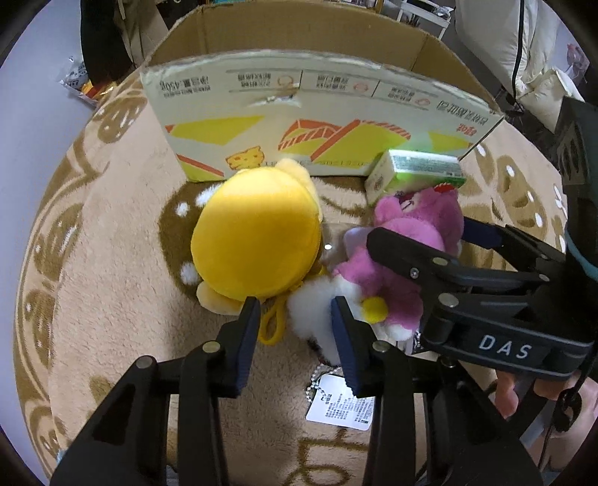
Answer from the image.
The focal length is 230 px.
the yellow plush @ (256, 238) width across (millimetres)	83
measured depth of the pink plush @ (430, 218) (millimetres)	132
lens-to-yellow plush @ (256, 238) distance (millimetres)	132
